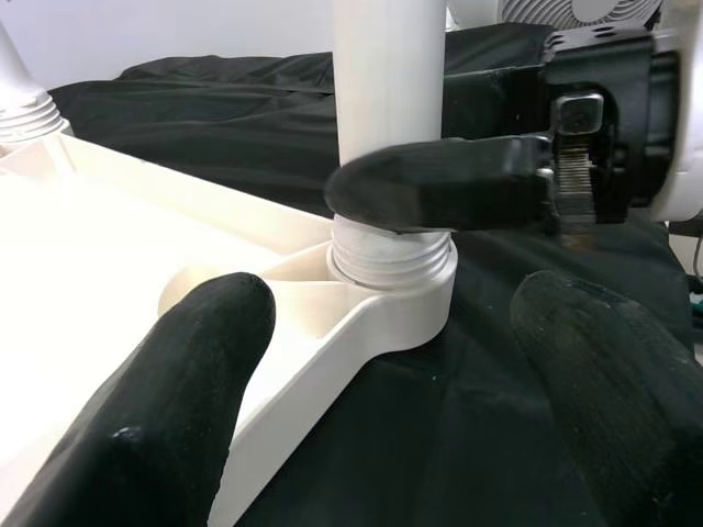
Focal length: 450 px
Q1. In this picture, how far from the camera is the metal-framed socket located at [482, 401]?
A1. I can't find the metal-framed socket in this picture.

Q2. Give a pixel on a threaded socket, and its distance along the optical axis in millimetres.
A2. [389, 257], 164 millimeters

